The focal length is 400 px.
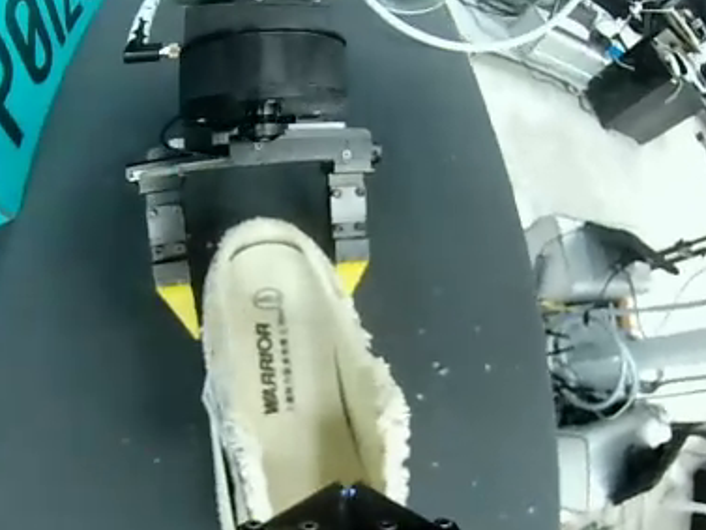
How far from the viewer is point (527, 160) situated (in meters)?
1.45

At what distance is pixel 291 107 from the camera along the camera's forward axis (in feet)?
0.49

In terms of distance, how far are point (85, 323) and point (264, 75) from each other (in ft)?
0.64

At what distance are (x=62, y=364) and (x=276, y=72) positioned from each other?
216mm

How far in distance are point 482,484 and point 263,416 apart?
0.17 metres

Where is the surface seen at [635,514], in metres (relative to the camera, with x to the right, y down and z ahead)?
(1.248, 0.987, 1.122)

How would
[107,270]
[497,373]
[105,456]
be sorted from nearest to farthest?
[105,456] < [107,270] < [497,373]

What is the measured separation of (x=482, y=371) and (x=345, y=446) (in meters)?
0.12

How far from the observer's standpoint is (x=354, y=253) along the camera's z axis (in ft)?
0.75

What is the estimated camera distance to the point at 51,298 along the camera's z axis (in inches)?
8.26

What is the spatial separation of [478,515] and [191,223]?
29.2 cm

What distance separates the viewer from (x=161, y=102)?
10.97 inches

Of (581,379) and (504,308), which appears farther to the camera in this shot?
(581,379)

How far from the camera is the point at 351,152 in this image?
20.6 centimetres

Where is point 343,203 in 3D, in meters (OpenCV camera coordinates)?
(-0.005, -0.035, 0.223)

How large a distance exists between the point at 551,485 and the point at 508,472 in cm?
5.2

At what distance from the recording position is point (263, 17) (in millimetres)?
116

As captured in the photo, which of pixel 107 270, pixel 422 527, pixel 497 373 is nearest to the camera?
pixel 422 527

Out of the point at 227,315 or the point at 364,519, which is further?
the point at 227,315

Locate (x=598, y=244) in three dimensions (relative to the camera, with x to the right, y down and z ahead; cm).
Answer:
(66.9, -8.9, 94.4)

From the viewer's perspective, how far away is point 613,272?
0.91m

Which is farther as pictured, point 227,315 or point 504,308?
point 504,308

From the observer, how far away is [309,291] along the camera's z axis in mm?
225
